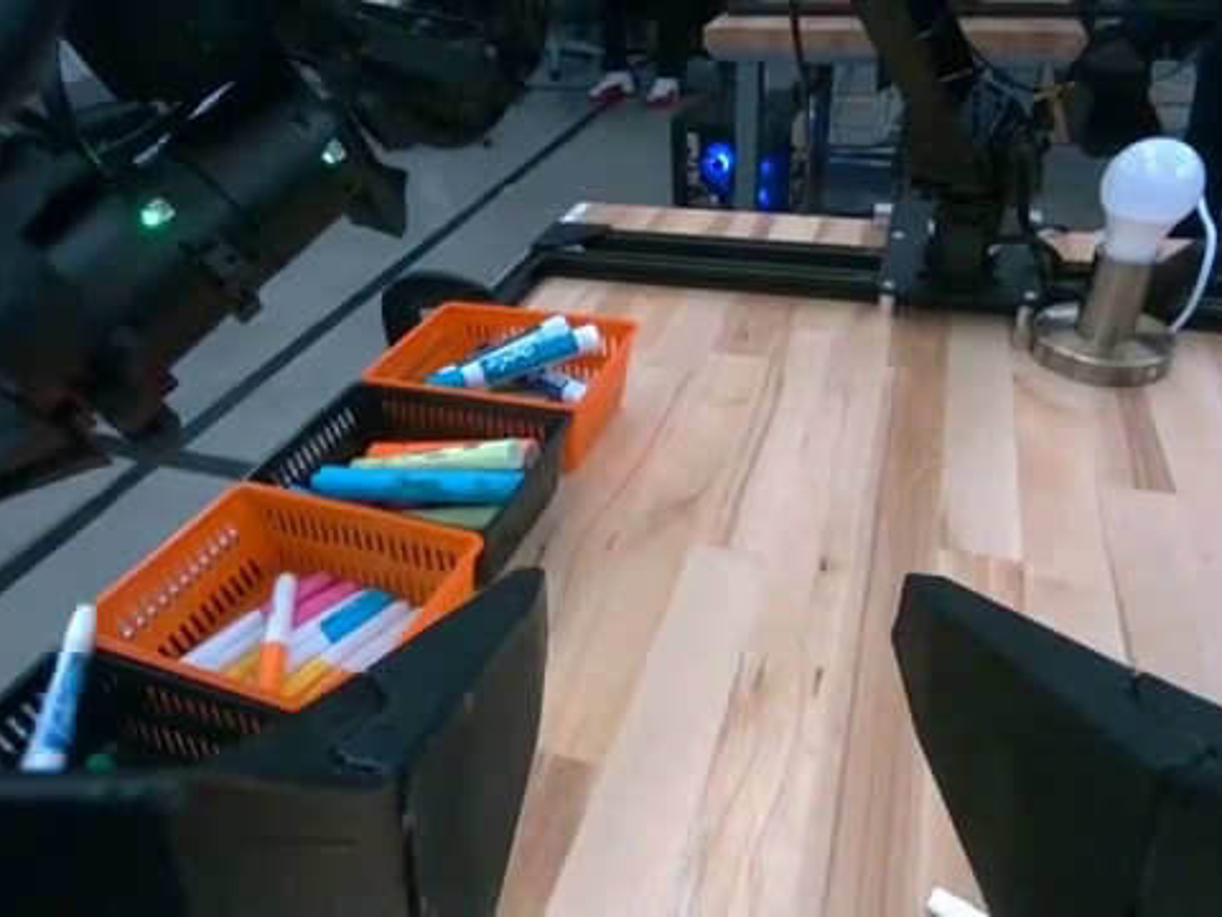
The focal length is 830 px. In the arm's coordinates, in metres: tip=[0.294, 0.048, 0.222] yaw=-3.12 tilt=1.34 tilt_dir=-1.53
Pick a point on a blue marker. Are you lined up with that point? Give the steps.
Blue marker: pixel (372, 485)
Where the gripper would land if lowered vertically: below the picture
Offset right in the picture ≈ -0.181 m
Offset up in the picture ≈ 0.289 m
Picture right, in the arm's axes = (cos(yaw), sin(yaw)) = (cos(-3.12), sin(-3.12)) = (-1.000, -0.022)
Picture up, in the arm's axes = (-sin(yaw), cos(yaw)) = (0.022, -1.000)
Move = offset right × picture right + offset up × picture up = -0.181 × (-1.000, -0.022) + 0.289 × (0.022, -1.000) = (0.187, -0.285) m
Target = tip + move = (0.294, 0.048) + (0.187, -0.285) = (0.481, -0.237) m
Length of the move = √(0.187² + (-0.285)²) = 0.341 m
Lined up (within 0.02 m)? 0.341 ≥ 0.02, so no
